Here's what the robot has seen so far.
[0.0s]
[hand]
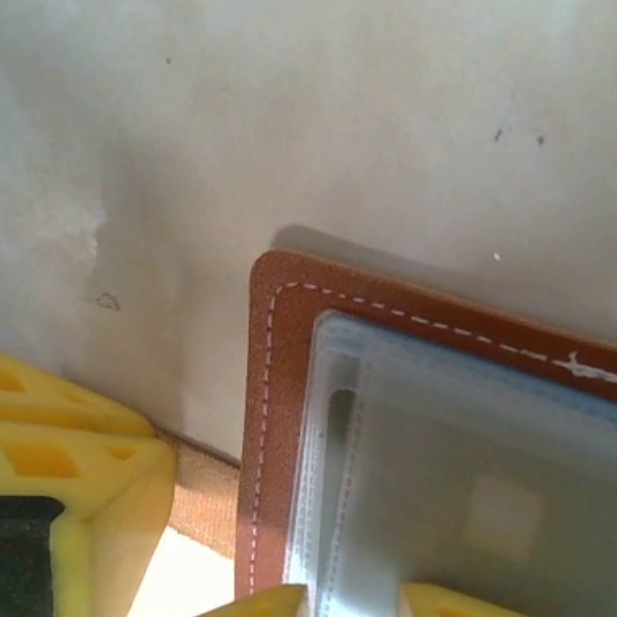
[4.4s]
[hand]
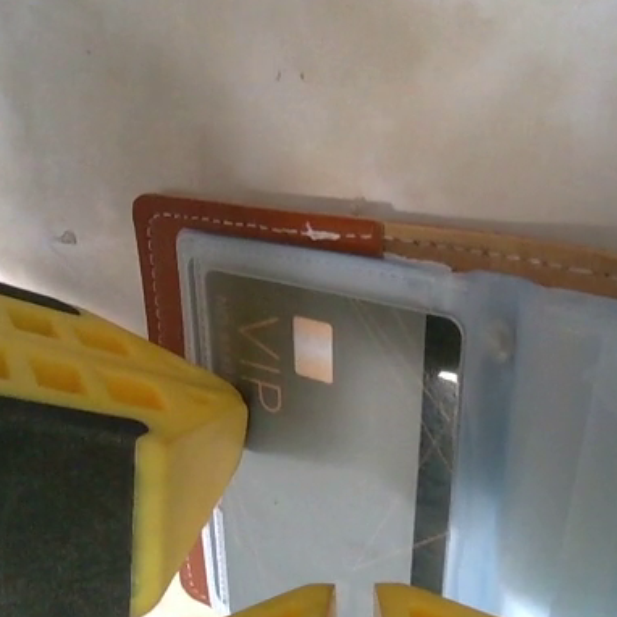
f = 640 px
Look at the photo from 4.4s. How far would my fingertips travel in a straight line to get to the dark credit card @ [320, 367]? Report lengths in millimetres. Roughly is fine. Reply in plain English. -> It's 41 millimetres.
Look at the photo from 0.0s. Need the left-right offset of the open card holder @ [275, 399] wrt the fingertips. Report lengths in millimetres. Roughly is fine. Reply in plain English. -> It comes to 12 millimetres to the left.
